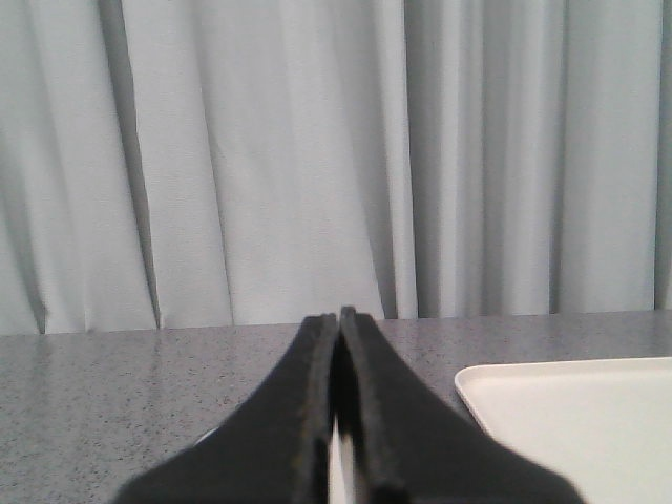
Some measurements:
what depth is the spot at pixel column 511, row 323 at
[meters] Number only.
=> 0.622
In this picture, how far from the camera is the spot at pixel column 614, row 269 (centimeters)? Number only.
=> 67.3
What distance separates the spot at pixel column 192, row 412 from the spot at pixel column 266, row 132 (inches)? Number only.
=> 13.4
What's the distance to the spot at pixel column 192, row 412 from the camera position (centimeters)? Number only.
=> 41.5
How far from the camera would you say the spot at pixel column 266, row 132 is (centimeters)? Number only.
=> 62.7
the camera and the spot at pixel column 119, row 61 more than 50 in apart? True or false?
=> False
